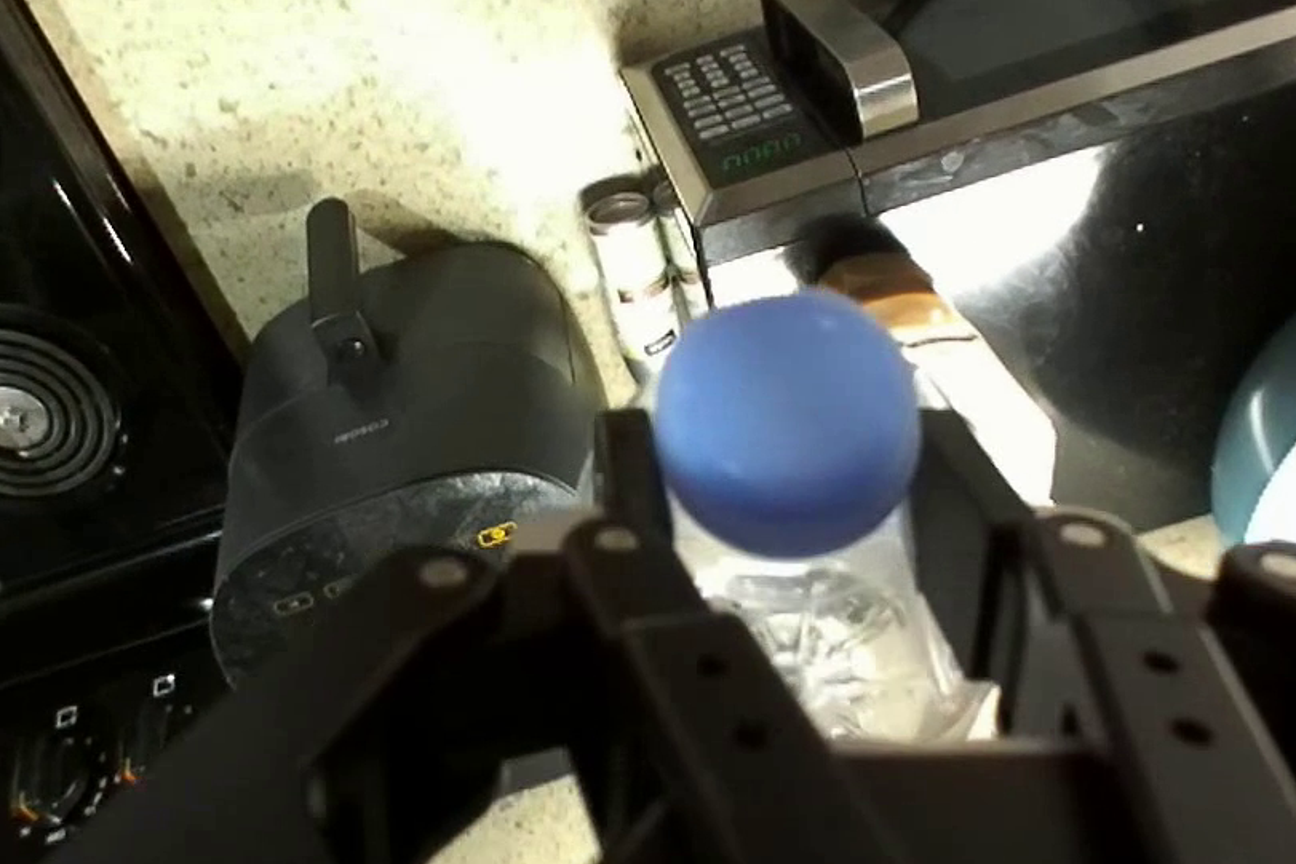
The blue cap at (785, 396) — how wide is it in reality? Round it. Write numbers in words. Three centimetres.
